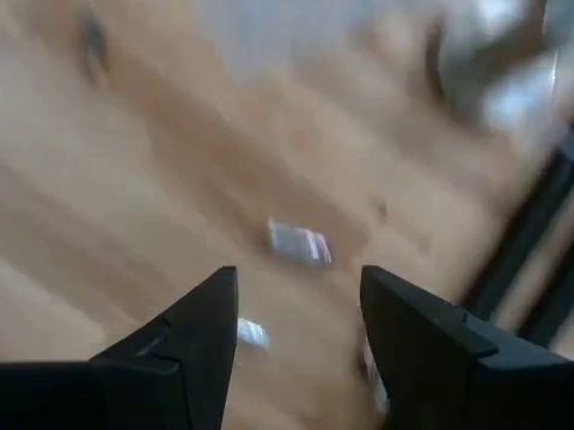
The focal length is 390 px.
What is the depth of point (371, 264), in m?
0.28
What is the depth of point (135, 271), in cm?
25.8
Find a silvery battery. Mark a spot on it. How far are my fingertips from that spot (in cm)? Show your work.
Where the fingertips would meet: pixel (305, 282), depth ≈ 10.9 cm
Silvery battery: pixel (299, 244), depth ≈ 27.4 cm
Ahead = object depth − fingertip depth = 27.4 − 10.9 = 16.5 cm
Right of the fingertips ≈ 1.1 cm
Down from the fingertips ≈ 0.1 cm
Straight-line distance = √(ahead² + right² + down²) = √(16.5² + 1.1² + 0.1²) = 16.5 cm
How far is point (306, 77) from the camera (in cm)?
27.1
